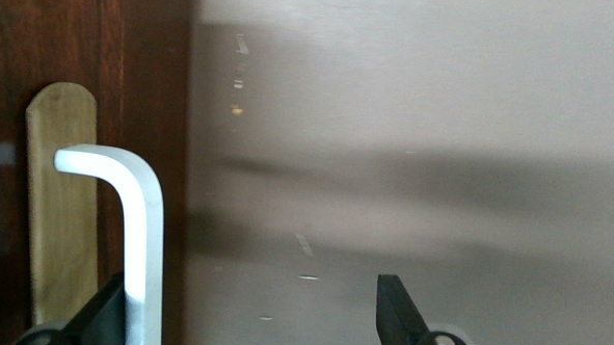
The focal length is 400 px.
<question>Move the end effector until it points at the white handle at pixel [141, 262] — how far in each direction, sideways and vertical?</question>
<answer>3.7 centimetres to the left / 2.1 centimetres up</answer>
